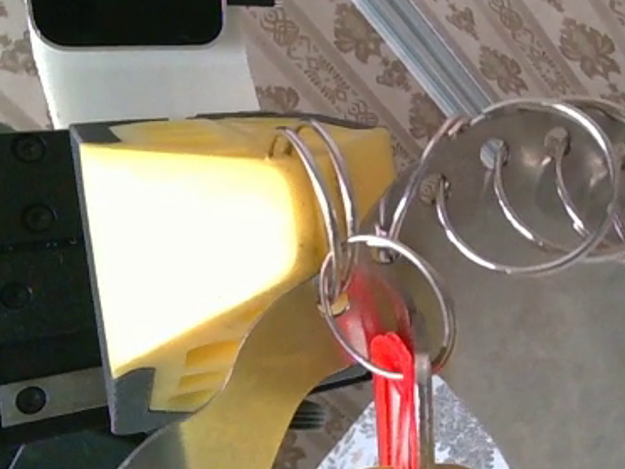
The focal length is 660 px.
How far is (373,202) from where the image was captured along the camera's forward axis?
3.61 inches

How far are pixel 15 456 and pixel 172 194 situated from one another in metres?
0.173

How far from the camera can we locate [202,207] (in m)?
0.088

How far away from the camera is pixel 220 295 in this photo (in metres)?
0.087

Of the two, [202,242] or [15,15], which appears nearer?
[202,242]

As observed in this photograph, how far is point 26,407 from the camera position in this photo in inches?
5.85

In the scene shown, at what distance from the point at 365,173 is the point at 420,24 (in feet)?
2.330

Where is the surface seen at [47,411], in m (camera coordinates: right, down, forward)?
(-0.057, 0.038, 0.150)

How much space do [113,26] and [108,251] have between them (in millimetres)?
77

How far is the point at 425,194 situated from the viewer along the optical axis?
3.61 inches

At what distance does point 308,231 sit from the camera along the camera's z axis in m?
0.082

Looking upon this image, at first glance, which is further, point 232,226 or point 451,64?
point 451,64

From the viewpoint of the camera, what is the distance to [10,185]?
0.478ft

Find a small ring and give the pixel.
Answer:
[385,301]

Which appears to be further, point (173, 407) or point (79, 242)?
point (79, 242)

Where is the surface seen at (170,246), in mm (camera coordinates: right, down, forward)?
(-19, 2, 91)

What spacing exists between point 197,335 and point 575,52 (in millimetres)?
606

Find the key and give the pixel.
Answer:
(397, 390)

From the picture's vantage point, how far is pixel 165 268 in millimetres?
91
